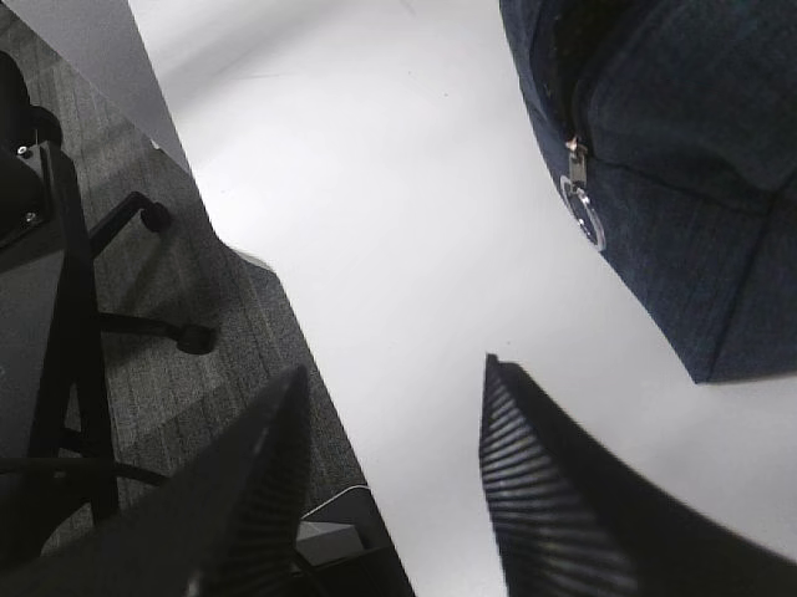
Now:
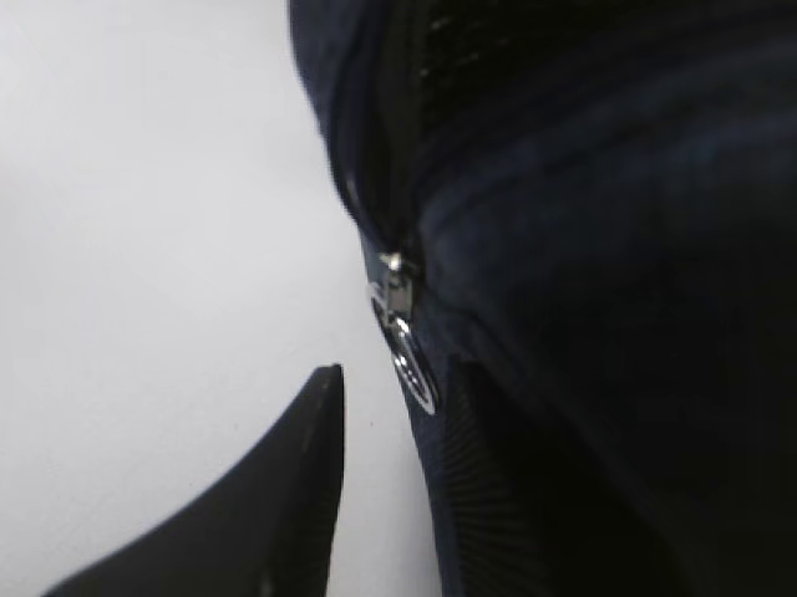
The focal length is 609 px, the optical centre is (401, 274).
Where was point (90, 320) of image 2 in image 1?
[372, 290]
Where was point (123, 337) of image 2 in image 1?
[398, 293]
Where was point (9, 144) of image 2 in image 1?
[276, 211]
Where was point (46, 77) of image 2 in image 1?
[279, 164]
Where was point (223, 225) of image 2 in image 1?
[431, 208]
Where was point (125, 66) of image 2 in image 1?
[325, 139]
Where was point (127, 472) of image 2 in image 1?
[434, 364]
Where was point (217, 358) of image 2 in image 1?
[462, 285]
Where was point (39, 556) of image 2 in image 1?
[401, 425]
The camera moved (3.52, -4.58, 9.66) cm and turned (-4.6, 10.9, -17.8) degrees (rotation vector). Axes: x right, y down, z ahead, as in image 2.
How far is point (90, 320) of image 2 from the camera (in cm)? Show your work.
In image 1: (372, 290)
Lens distortion: small
With the camera's turn undone = (372, 290) rotated by (4.6, -10.9, 17.8) degrees = (259, 213)
Parallax in x = 259 − 90 = 169 px
Pixels from centre = 259 − 401 = -142 px
Depth = (focal length × move right − pixels from centre × move ahead) ÷ parallax = (609 × 3.52 − (-142) × 9.66) ÷ 169 = (2143.68 − (-1371.72)) ÷ 169 = 3515.4 ÷ 169 = 20.8 cm
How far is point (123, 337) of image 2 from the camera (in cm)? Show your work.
In image 1: (398, 293)
Lens distortion: small
With the camera's turn undone = (398, 293) rotated by (4.6, -10.9, 17.8) degrees = (284, 225)
Parallax in x = 284 − 123 = 161 px
Pixels from centre = 284 − 401 = -117 px
Depth = (focal length × move right − pixels from centre × move ahead) ÷ parallax = (609 × 3.52 − (-117) × 9.66) ÷ 161 = (2143.68 − (-1130.22)) ÷ 161 = 3273.9 ÷ 161 = 20.3 cm
